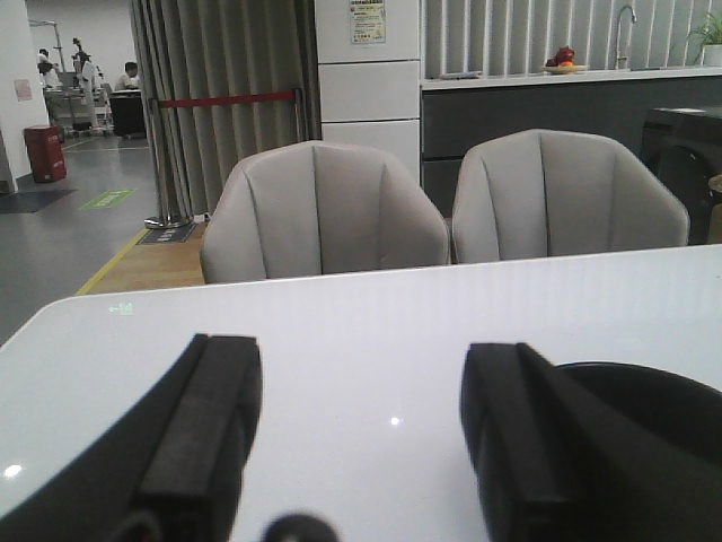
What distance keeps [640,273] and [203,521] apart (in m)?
0.896

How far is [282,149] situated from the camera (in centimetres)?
118.3

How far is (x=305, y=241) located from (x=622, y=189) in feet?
2.211

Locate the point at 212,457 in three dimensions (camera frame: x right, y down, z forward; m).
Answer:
(-0.022, 0.031, 0.082)

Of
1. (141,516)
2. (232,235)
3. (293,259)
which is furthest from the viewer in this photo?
(293,259)

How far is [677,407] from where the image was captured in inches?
16.40

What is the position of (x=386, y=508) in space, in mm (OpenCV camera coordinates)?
(19, 199, 422)

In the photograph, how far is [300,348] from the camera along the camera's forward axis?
67.4 cm

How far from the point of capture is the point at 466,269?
89.8cm

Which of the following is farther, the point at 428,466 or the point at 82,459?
the point at 428,466

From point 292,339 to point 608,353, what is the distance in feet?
1.225

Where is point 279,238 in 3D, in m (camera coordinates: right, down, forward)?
(-0.171, -0.015, 1.143)

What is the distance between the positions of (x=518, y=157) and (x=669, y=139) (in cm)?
125.2

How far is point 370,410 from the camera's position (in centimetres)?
54.5

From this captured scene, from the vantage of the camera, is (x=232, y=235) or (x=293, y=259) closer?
(x=232, y=235)

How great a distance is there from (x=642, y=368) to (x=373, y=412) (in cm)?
24.3

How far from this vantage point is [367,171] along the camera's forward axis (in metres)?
1.162

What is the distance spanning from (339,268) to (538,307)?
0.520m

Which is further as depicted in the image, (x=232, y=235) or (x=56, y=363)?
(x=232, y=235)

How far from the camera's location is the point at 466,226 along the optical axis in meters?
1.112

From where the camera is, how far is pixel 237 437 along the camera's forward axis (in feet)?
0.312

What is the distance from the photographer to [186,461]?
8.0 centimetres

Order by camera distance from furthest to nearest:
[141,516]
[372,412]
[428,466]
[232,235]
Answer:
[232,235], [372,412], [428,466], [141,516]
